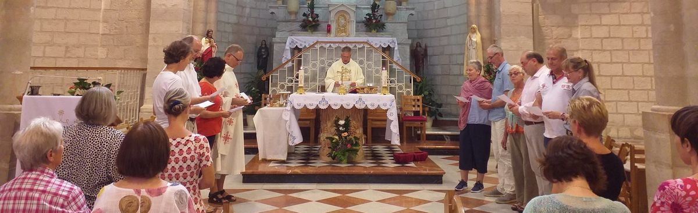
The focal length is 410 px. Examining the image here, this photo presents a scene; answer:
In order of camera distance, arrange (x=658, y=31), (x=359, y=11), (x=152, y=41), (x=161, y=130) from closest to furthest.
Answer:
1. (x=161, y=130)
2. (x=658, y=31)
3. (x=152, y=41)
4. (x=359, y=11)

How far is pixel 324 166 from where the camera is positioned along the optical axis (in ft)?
16.9

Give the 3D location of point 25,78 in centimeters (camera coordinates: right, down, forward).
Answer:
(-275, -24, 351)

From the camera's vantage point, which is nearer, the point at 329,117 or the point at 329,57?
the point at 329,117

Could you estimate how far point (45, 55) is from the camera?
7418 mm

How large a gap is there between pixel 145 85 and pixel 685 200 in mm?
7708

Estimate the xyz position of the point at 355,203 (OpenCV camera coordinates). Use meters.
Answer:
(0.06, 0.91, 3.89)

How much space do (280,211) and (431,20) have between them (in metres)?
8.61

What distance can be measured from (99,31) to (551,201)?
8350 millimetres

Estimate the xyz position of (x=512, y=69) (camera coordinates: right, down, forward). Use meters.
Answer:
(1.49, -0.34, 3.75)

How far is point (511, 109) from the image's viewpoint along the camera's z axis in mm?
3369

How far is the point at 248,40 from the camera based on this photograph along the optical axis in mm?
10766

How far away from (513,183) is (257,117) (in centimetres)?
314

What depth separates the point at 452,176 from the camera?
17.3 feet

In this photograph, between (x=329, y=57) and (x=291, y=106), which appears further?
(x=329, y=57)

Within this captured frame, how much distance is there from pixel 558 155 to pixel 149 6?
791 cm

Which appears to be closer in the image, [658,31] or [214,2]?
[658,31]

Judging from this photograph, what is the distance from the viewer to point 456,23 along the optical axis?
10.3 metres

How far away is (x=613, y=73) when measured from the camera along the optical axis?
7.14m

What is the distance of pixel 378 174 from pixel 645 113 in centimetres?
263

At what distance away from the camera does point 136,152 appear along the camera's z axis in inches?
55.2

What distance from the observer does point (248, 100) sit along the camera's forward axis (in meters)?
3.70

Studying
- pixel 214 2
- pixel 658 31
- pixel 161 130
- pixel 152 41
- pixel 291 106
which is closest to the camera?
pixel 161 130
